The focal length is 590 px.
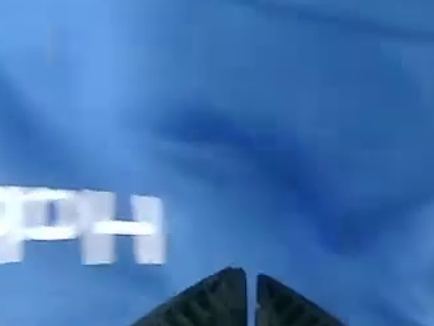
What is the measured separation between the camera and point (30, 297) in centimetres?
18.2

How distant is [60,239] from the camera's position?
0.18 meters

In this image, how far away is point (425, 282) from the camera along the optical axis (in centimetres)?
15.1

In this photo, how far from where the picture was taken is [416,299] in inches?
5.92

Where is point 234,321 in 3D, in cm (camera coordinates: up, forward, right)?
(-3.2, 11.9, 0.3)

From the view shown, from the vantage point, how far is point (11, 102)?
0.571 feet

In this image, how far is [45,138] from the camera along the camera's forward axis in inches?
6.88

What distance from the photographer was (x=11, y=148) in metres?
0.18

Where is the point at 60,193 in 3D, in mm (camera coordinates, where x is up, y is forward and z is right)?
(-9, 177, -45)

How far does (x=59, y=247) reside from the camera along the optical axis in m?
0.18

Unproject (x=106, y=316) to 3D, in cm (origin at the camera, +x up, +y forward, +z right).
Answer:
(-4.6, 17.9, -3.3)

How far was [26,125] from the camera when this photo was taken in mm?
175
